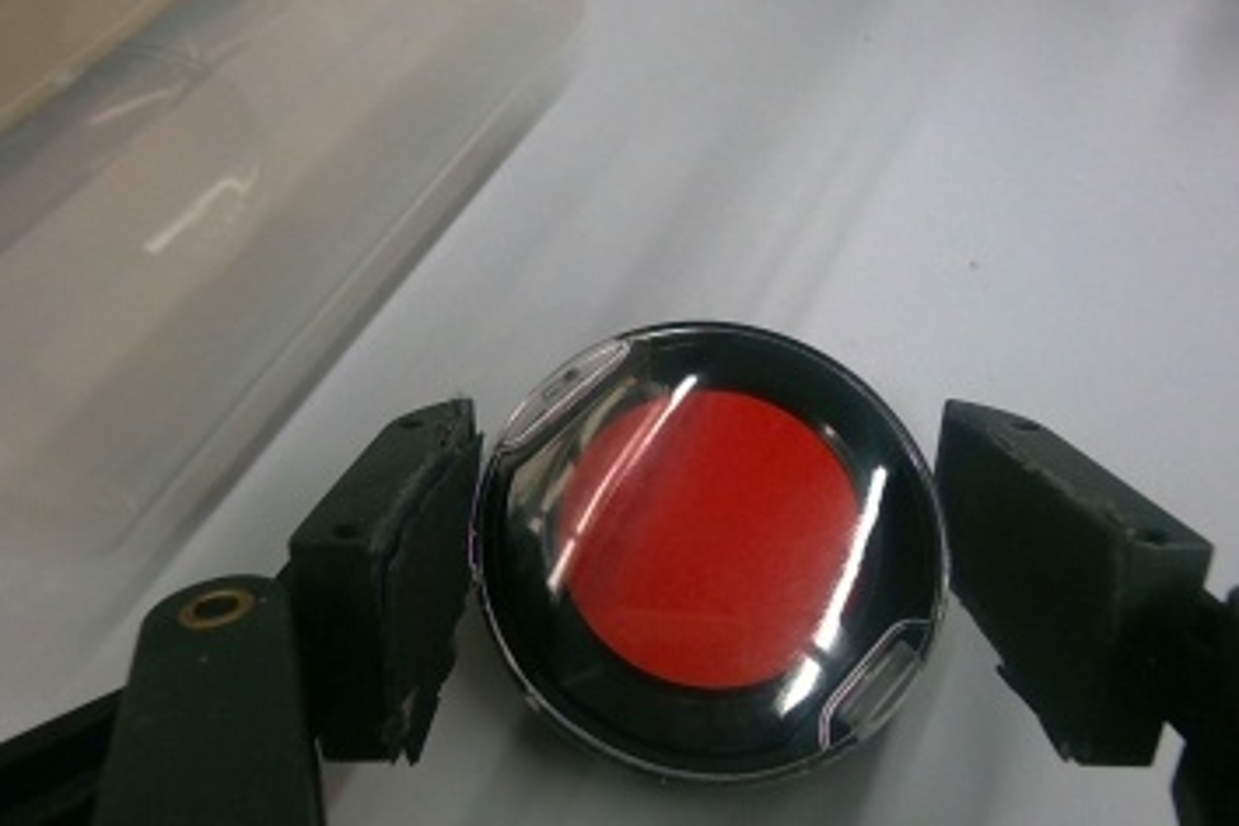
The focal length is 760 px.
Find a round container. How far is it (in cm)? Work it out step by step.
Location: (708, 558)
Opposite edges: (474, 551), (943, 551)
Apparent size = 943 - 474 = 469 px
Actual size ≈ 5.3 cm
Distance = focal length · actual size / apparent size = 760 · 5.3 / 469 = 8.6 cm
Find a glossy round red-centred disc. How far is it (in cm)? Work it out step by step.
Location: (708, 502)
Opposite edges: (640, 665), (770, 405)
Apparent size = √((770 - 640)² + (665 - 405)²) = 291 px
Actual size ≈ 3.4 cm
Distance = focal length · actual size / apparent size = 760 · 3.4 / 291 = 8.9 cm
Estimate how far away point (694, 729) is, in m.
0.078
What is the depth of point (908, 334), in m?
0.136
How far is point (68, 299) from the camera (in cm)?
13.5
